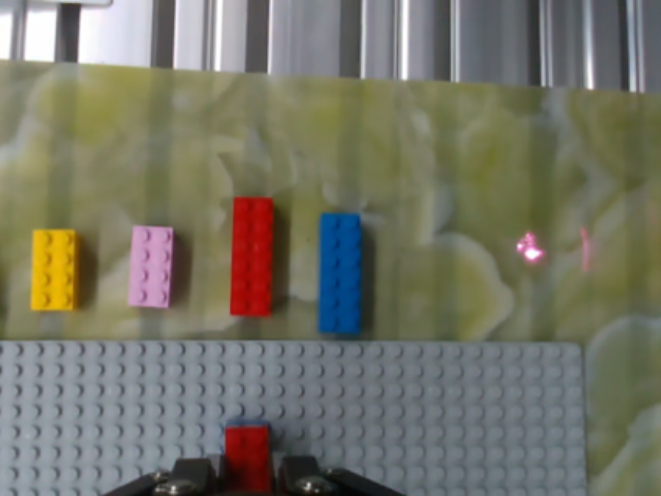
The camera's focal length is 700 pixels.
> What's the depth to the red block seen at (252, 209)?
27.2 cm
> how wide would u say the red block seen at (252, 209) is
1.5 cm
